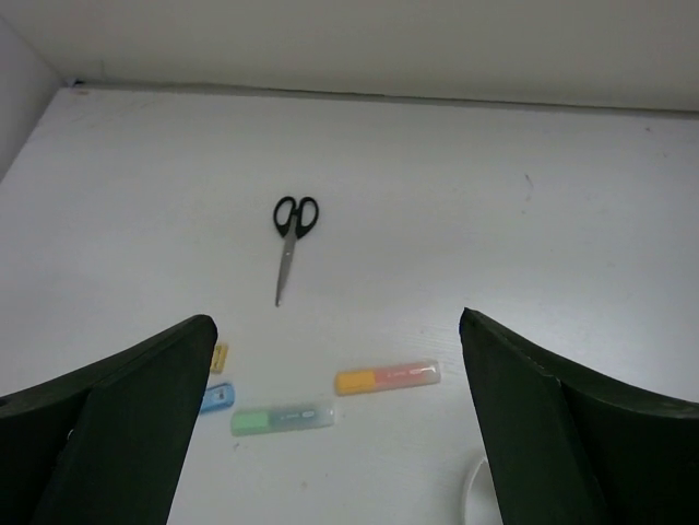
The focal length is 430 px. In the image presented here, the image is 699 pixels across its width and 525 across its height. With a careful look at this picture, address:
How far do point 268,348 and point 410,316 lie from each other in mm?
176

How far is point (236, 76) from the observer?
2.324 feet

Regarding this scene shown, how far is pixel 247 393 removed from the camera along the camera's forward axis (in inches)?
19.96

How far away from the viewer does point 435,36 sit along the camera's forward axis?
0.563 m

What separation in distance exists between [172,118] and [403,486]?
0.649 meters

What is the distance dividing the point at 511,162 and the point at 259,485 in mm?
505

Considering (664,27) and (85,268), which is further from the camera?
(85,268)

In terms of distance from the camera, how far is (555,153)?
1.892 ft

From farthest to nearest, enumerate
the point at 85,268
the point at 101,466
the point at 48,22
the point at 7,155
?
the point at 7,155 → the point at 48,22 → the point at 85,268 → the point at 101,466

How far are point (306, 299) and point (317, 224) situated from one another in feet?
0.349

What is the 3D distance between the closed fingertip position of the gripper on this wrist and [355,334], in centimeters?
37.3

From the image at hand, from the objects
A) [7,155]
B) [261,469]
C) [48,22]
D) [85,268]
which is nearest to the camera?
[261,469]

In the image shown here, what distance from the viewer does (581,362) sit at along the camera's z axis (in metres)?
0.466

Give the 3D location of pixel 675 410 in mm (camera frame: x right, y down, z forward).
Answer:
(49, 22, 65)

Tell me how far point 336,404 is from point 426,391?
101mm

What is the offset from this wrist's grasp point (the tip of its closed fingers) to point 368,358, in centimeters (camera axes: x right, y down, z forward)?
(2.5, 8.8, 35.4)

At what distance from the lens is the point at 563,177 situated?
56.0 cm

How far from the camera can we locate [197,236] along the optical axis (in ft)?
1.995

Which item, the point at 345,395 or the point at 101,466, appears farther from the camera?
the point at 345,395

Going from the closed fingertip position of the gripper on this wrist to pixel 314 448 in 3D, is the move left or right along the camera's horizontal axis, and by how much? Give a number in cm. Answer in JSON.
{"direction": "left", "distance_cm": 3.6}

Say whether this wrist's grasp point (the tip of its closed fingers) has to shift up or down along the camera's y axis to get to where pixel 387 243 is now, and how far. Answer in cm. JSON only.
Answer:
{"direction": "up", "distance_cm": 4.8}

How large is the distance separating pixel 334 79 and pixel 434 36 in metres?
0.171

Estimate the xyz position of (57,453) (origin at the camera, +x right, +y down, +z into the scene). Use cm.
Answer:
(-4.9, 3.1, 7.1)

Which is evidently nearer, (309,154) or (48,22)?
(309,154)

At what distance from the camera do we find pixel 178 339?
11.9cm

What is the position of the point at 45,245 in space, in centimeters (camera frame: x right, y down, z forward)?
(-46.2, -3.0, 64.4)

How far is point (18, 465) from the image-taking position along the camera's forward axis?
2.48 inches
